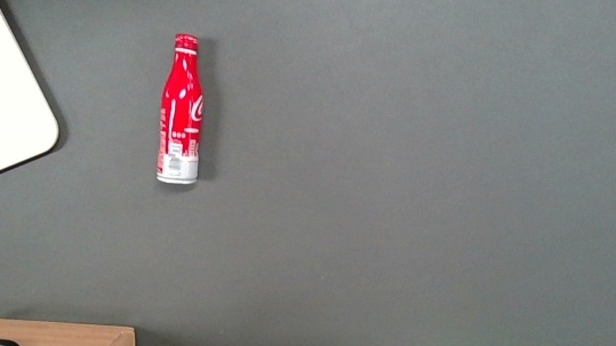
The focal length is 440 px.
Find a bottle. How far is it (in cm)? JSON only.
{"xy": [181, 114], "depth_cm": 56.2}
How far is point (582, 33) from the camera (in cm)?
58.5
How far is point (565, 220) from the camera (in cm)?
63.9
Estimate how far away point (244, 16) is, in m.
0.577
